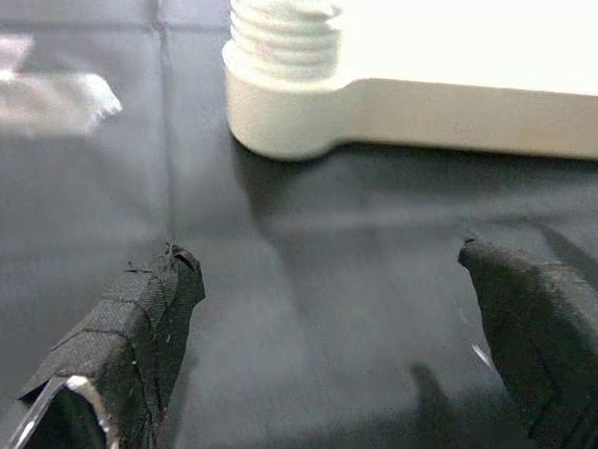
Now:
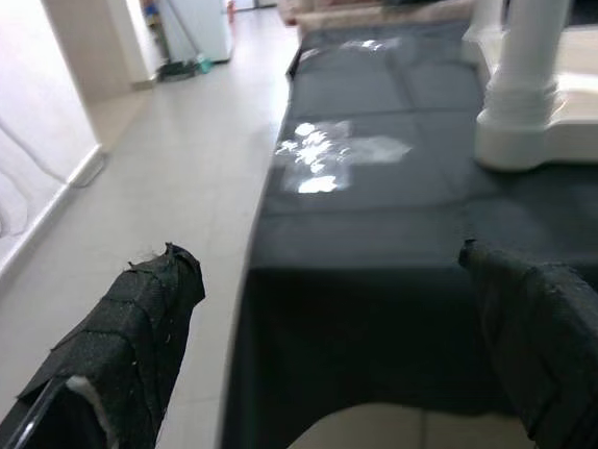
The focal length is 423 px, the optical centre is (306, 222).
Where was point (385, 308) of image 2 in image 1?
out of view
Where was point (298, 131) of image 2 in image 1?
out of view
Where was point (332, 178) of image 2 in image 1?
out of view
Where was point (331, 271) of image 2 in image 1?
out of view
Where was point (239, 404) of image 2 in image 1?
out of view
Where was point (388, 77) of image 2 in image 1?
out of view
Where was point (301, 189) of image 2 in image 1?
out of view
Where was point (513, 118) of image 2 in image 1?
[277, 60]
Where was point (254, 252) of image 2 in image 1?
out of view
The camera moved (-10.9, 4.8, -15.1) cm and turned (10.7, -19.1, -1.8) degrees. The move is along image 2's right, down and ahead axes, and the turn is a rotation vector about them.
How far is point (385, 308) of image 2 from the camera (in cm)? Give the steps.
Match in image 1: out of view, so can't triangulate
Depth ~ 24.1 cm
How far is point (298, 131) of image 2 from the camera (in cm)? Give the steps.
Match in image 1: out of view, so can't triangulate
Depth ~ 44.0 cm
